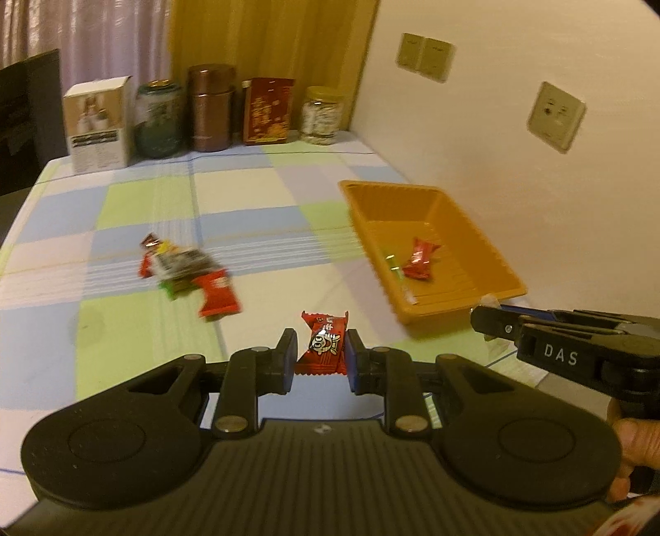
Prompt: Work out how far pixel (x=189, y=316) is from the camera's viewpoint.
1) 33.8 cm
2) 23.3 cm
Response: 1

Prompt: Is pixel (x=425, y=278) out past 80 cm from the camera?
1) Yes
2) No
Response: 2

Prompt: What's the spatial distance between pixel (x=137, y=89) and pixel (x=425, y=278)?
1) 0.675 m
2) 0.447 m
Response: 1

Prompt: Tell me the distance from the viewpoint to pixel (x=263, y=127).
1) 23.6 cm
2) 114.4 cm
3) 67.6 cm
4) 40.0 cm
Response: 3

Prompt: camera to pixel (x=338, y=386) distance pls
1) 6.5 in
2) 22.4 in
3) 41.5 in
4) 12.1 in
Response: 4

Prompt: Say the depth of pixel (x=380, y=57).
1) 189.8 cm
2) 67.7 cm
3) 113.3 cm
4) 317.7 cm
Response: 2

